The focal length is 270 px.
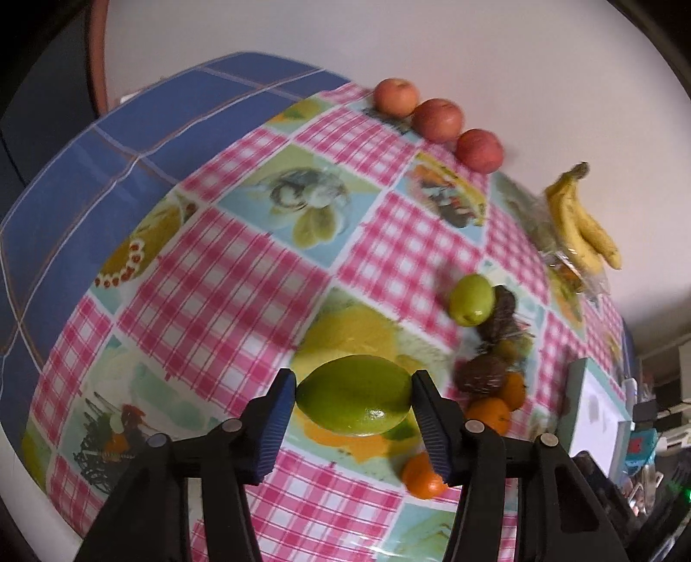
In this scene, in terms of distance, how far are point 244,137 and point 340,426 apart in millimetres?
288

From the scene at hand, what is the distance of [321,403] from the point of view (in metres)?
0.102

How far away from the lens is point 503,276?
260 millimetres

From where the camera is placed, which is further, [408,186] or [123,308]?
[408,186]

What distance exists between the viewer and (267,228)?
0.198 meters

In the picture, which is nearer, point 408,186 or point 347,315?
point 347,315

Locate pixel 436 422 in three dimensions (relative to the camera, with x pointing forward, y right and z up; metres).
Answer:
(0.078, 0.029, -0.039)

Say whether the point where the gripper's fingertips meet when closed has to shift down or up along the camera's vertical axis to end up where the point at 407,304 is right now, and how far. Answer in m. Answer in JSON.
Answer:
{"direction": "up", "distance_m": 0.034}

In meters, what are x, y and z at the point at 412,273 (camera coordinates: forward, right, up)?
(0.225, 0.054, 0.026)

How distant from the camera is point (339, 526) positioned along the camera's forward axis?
13.3 cm

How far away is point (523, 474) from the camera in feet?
0.184

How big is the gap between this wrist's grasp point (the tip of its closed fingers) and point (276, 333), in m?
0.066

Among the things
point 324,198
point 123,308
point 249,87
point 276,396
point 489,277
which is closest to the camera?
point 276,396

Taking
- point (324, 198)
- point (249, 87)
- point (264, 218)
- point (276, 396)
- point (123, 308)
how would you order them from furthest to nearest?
1. point (249, 87)
2. point (324, 198)
3. point (264, 218)
4. point (123, 308)
5. point (276, 396)

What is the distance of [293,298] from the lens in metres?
0.185

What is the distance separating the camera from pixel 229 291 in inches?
6.77

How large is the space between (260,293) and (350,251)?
8.1 cm

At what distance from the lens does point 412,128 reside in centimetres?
33.4

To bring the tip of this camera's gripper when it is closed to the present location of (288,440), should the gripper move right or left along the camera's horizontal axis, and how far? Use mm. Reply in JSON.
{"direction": "left", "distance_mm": 39}

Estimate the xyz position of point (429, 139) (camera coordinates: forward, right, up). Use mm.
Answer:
(325, 118, 244)

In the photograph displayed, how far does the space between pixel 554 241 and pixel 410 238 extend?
0.238m

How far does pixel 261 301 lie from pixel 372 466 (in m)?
0.138

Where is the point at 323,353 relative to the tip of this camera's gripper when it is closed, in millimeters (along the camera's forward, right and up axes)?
(47, -18, 1)

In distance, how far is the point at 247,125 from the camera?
0.240m

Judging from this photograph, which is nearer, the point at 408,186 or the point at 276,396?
the point at 276,396

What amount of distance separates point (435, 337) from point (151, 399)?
0.716ft

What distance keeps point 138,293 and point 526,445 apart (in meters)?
0.234
